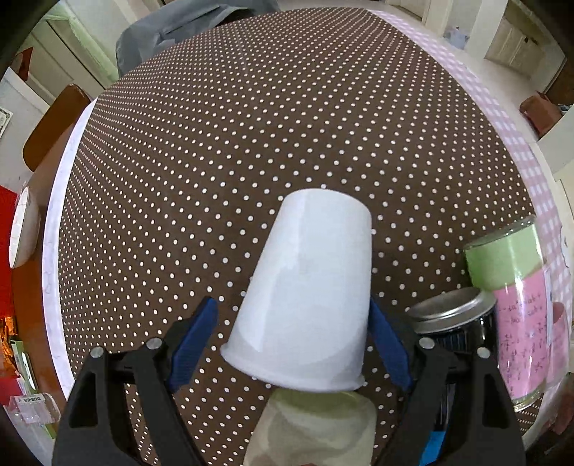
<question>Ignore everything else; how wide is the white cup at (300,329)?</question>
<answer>Approximately 58 mm</answer>
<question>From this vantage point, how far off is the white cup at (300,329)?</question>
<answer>Approximately 84 mm</answer>
